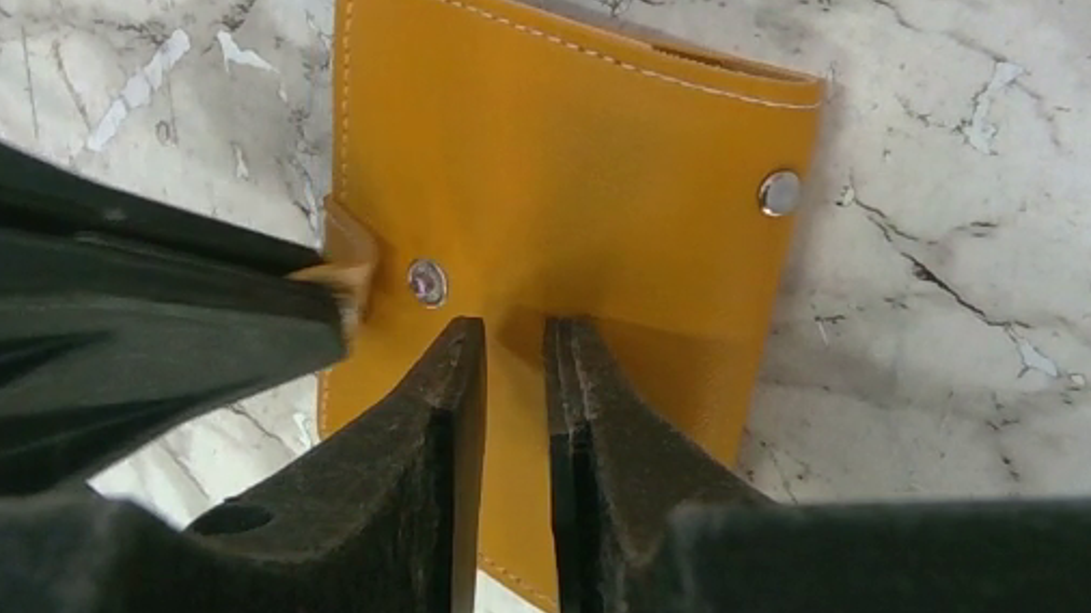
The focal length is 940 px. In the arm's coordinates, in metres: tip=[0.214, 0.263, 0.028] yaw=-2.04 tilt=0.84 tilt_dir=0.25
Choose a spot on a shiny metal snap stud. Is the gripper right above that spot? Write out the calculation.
Shiny metal snap stud: pixel (781, 184)
Spot straight below the gripper: (531, 331)
Gap right in the picture ≈ 0.037 m
Gap up in the picture ≈ 0.028 m
Picture right, in the arm's axes = (cos(yaw), sin(yaw)) = (cos(-2.04), sin(-2.04)) = (-0.452, -0.892)
Picture up, in the arm's axes = (-sin(yaw), cos(yaw)) = (0.892, -0.452)
Move = gap right × picture right + gap up × picture up = 0.037 × (-0.452, -0.892) + 0.028 × (0.892, -0.452) = (0.008, -0.046) m
New position = tip + move = (0.214, 0.263) + (0.008, -0.046) = (0.222, 0.217) m
Length of the move = √(0.008² + (-0.046)²) = 0.047 m
Lined up (within 0.02 m)? 0.047 ≥ 0.02, so no
